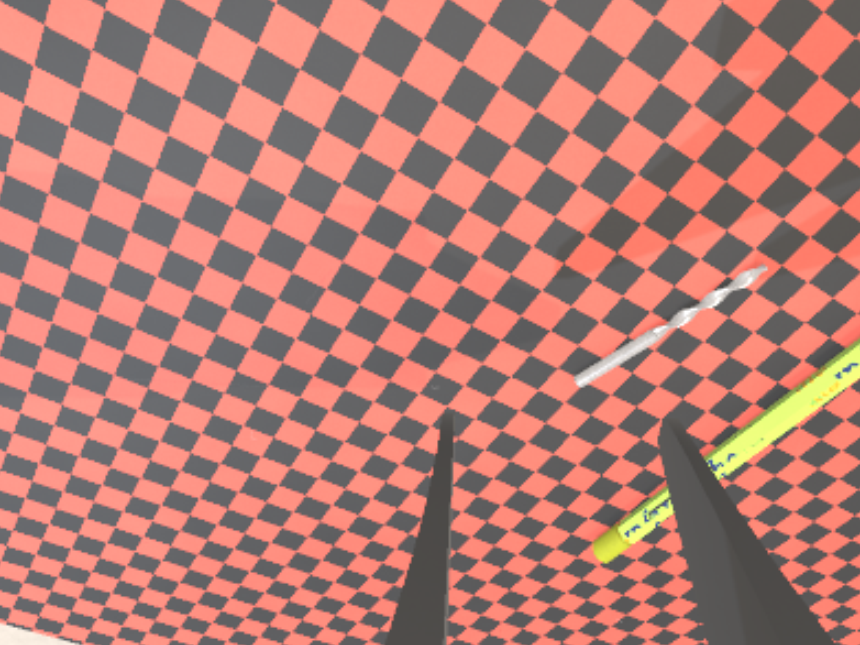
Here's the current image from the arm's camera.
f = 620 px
* **required lateral move for the pencil at (775, 421):** right
* **the drill bit at (663, 331) distance (gripper tips) (millimetres):** 50
* **sideways move to the point at (687, 593) (millimetres; count left as positive):** -64
